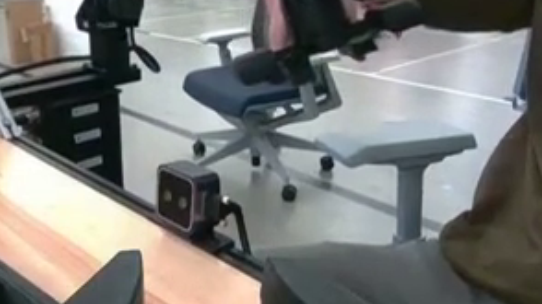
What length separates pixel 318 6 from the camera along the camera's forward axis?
1.588ft

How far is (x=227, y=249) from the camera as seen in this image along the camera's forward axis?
1.543 feet

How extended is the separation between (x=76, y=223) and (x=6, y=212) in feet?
0.25

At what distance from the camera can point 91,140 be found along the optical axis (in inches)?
37.04

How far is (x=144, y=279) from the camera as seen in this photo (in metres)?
0.43

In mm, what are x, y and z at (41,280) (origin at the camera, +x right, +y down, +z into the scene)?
(-170, 97, 420)

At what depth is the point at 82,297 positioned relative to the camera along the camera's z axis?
8.1cm

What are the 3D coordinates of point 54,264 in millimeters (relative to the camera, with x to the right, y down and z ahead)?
(-169, 88, 444)

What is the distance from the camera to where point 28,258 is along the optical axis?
1.470ft

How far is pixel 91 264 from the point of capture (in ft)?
1.46

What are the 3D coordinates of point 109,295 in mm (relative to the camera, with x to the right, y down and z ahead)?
(-23, 21, 82)

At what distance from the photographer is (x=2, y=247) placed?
1.516ft

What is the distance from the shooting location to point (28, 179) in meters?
0.59
